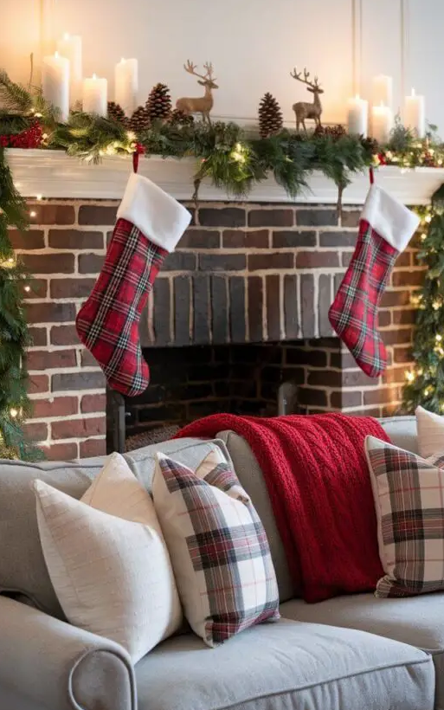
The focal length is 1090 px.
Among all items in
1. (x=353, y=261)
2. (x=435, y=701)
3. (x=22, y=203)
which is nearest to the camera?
(x=435, y=701)

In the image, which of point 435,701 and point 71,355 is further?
point 71,355

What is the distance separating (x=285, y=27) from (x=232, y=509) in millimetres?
2187

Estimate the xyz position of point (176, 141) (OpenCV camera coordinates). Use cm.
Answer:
(-15, -69, 351)

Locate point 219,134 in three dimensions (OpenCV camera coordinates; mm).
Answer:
(-9, -720, 3553)

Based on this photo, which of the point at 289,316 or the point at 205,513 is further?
the point at 289,316

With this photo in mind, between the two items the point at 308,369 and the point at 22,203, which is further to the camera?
the point at 308,369

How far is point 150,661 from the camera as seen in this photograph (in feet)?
7.33

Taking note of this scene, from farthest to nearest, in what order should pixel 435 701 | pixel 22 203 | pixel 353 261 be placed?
pixel 353 261 > pixel 22 203 > pixel 435 701

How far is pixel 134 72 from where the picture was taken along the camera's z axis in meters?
3.54

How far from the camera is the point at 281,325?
4.01 m

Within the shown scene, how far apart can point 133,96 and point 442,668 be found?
81.5 inches

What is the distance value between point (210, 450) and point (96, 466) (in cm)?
31

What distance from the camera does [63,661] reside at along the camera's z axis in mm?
1972

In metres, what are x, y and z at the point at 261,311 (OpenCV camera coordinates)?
(0.14, -0.16, 3.95)

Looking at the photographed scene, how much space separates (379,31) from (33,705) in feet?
9.95

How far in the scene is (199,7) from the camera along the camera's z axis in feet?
12.5

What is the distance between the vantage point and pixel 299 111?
12.6ft

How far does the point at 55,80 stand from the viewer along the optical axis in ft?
10.9

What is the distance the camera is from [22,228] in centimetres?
329

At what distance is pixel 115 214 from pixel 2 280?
0.52 m

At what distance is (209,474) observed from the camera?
8.60 ft

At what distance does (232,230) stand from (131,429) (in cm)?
89
